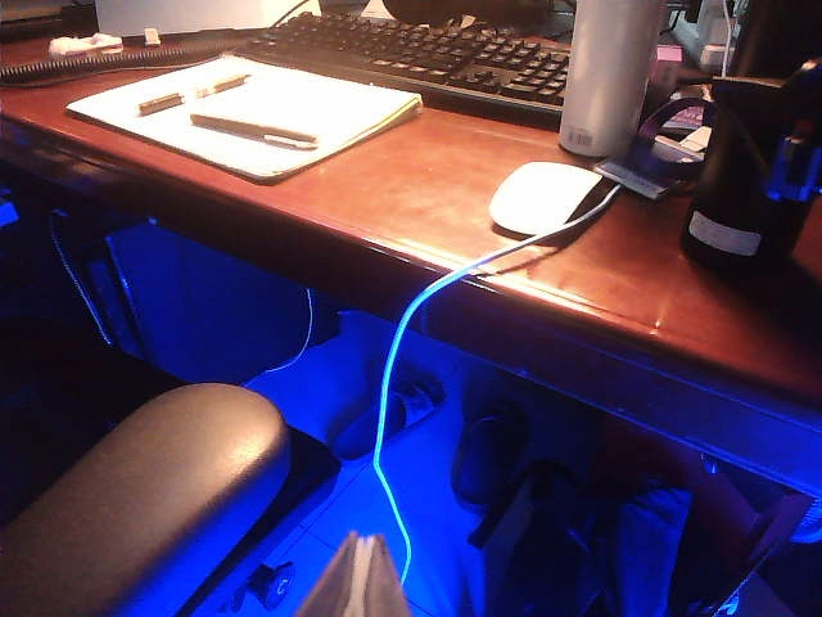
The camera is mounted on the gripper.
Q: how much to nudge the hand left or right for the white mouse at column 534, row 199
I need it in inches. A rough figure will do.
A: Right: 3 inches.
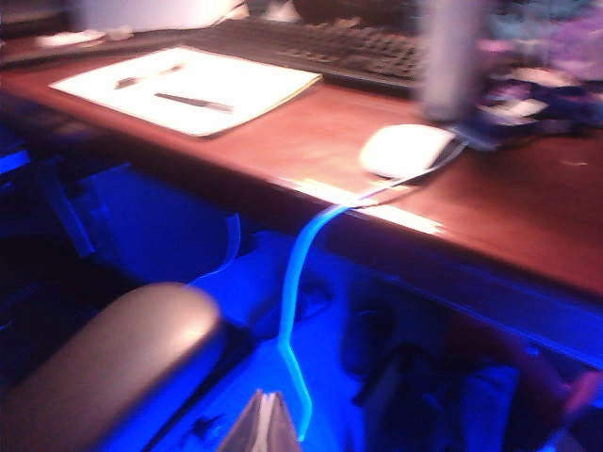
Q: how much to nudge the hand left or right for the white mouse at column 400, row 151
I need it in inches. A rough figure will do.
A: Right: 4 inches.
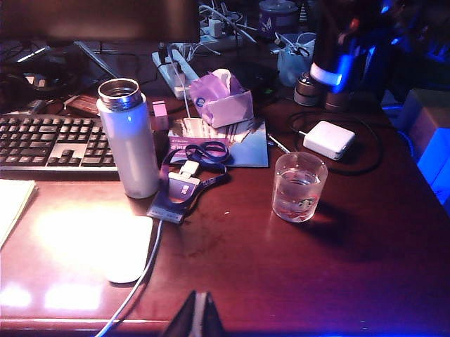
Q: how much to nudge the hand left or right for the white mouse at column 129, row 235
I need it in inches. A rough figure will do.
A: Left: 6 inches.
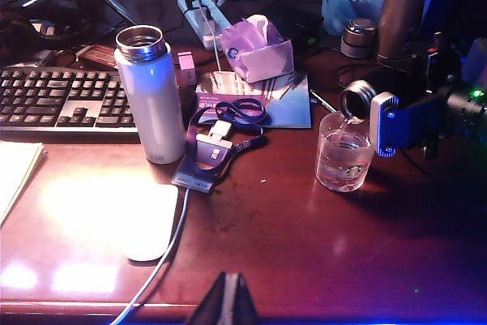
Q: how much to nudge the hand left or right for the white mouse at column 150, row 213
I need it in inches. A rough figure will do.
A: Left: 6 inches.
